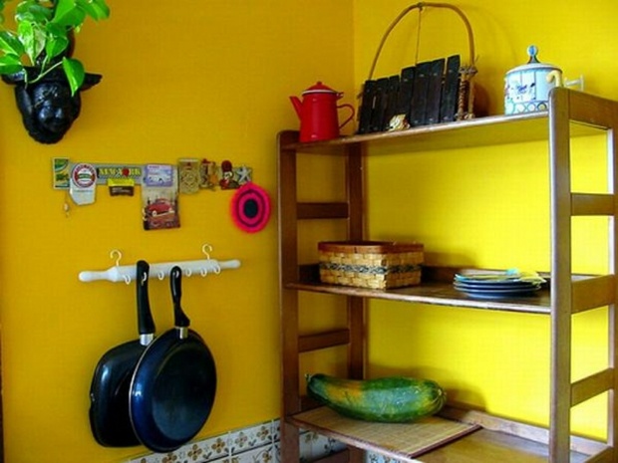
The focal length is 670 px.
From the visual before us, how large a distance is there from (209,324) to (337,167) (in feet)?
2.27

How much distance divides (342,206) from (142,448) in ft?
3.19

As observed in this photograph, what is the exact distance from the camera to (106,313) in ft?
5.67

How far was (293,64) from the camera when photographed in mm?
2139

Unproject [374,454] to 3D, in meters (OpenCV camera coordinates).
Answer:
(0.21, 0.73, 2.20)

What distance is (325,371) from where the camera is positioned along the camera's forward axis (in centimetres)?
226

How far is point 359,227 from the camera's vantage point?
227 cm

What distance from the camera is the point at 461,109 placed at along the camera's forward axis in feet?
5.57

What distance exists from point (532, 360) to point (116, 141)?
4.12 ft

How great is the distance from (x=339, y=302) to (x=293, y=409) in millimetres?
400

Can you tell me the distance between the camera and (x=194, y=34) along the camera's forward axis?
1896 mm

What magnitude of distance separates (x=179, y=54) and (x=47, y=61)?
565 mm

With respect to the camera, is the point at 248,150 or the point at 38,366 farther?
the point at 248,150

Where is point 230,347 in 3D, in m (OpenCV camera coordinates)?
(-0.23, 0.34, 1.98)

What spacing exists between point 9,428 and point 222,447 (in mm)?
614

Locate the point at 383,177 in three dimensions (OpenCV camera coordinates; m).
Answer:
(0.24, -0.18, 2.21)

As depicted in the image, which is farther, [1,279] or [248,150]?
[248,150]

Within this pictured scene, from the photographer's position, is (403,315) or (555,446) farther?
(403,315)

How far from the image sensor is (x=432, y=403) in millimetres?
1856

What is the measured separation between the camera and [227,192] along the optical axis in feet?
6.48

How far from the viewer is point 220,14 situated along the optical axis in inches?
76.8

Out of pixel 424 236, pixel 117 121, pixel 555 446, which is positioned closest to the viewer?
pixel 555 446

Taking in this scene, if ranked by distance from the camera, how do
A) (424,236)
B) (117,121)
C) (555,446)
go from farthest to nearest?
(424,236) > (117,121) > (555,446)
